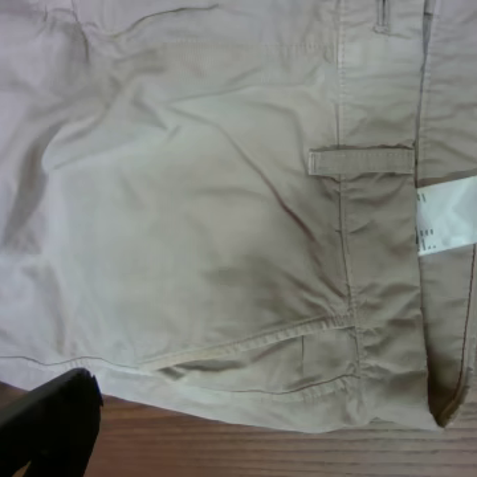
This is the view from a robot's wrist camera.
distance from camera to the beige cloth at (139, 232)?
Roughly 0.282 m

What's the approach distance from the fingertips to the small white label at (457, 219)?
Roughly 0.145 m

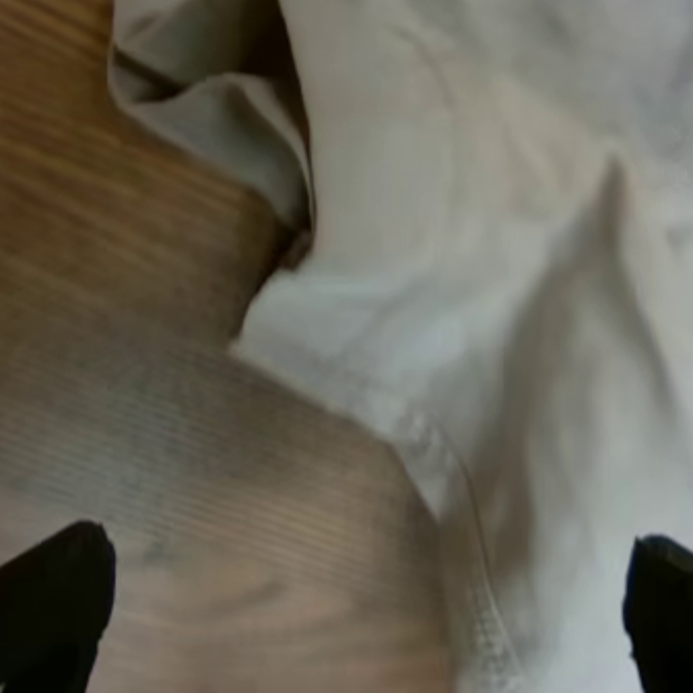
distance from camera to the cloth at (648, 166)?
Roughly 0.191 m

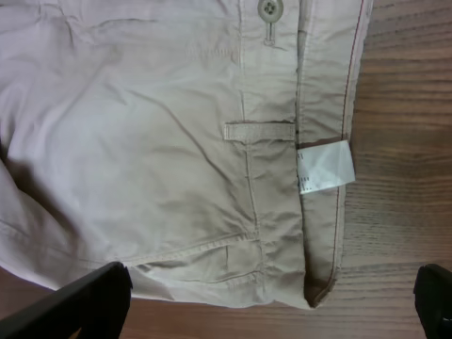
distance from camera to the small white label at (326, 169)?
Roughly 0.245 m

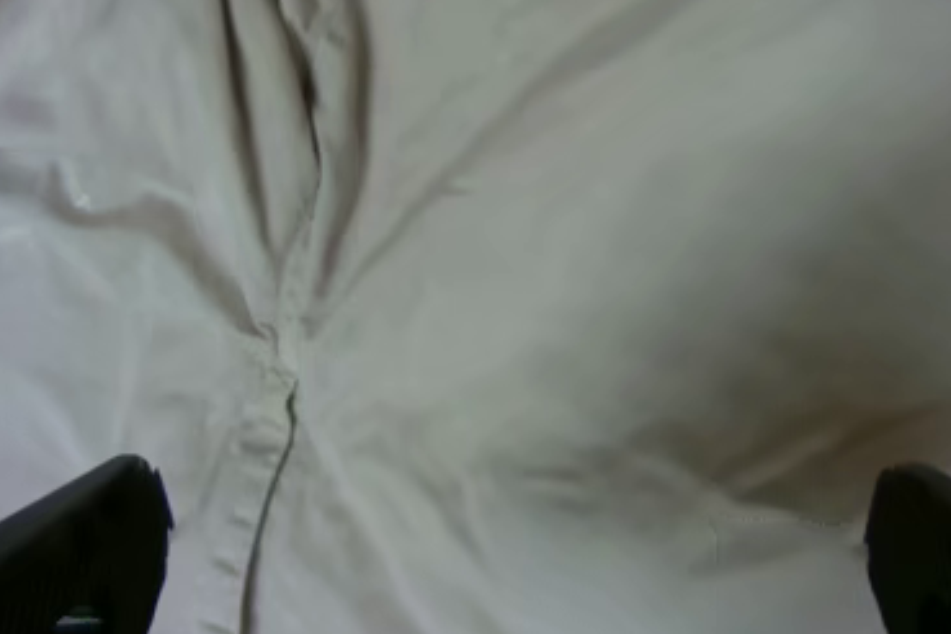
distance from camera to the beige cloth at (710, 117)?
Roughly 0.234 m

